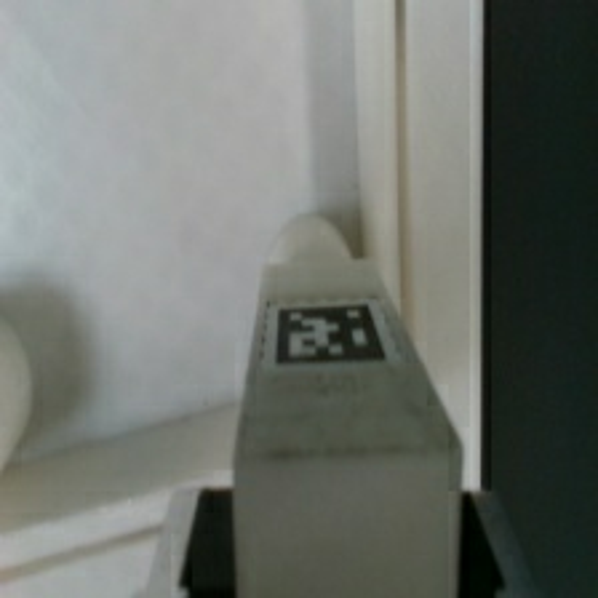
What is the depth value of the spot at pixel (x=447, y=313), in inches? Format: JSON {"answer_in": 4.8}
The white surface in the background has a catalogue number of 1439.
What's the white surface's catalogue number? Its catalogue number is 1439.
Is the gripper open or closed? It isn't clear from this view whether the gripper is open or closed.
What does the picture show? A close, blurry view of a pale block with a black-and-white square marker on top, in front of a white surface with raised edges, with a dark area on the right.
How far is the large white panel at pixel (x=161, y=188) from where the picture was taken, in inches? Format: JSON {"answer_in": 5.3}
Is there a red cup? No, there isn't.
